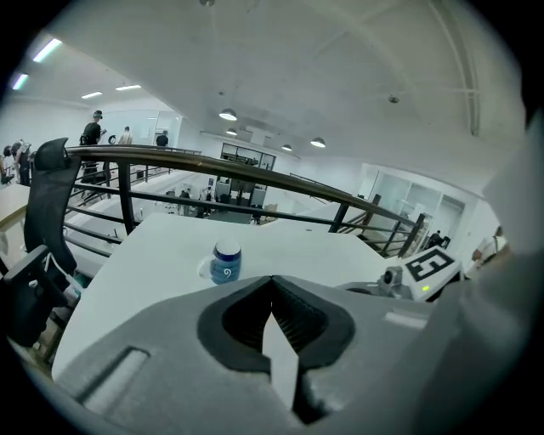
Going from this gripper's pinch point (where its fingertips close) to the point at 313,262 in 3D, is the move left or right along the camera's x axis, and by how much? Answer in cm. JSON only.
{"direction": "right", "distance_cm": 15.7}

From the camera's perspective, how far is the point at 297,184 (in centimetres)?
72.3

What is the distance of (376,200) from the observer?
340.1 centimetres

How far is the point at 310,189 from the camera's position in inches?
29.89

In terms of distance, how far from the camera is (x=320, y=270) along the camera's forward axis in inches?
17.63

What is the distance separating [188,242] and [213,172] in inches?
13.97

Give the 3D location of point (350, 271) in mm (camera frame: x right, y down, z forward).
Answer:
(343, 245, 485)

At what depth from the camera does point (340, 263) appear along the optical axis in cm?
52.2

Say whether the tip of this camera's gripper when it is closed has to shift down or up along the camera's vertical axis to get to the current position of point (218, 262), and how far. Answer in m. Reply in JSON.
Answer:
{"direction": "down", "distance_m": 0.053}

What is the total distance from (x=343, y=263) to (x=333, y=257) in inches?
2.25

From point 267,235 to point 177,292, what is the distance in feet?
1.351

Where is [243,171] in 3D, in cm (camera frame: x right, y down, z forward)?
(-14.0, -21.8, 59.9)

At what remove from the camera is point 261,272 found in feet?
1.202

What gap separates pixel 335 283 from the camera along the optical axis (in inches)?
15.65

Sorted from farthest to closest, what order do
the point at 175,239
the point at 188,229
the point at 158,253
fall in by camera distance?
the point at 188,229 → the point at 175,239 → the point at 158,253

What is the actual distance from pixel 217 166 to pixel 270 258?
47.2cm

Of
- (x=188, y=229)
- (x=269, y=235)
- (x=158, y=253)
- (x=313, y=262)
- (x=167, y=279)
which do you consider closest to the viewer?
(x=167, y=279)

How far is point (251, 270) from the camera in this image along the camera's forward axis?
36.0 cm

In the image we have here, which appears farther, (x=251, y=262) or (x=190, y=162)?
(x=190, y=162)

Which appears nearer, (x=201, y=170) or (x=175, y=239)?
(x=175, y=239)

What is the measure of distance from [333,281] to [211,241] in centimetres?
45.6

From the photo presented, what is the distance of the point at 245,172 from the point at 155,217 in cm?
44.5

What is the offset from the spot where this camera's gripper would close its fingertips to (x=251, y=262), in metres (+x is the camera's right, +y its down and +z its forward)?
(-0.076, 0.096, 0.285)

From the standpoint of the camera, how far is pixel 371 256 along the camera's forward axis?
68.3cm

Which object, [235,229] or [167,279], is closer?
[167,279]

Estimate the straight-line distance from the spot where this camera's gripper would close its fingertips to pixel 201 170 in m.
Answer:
0.619

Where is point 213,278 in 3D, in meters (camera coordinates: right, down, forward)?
(-0.142, 0.153, 0.278)
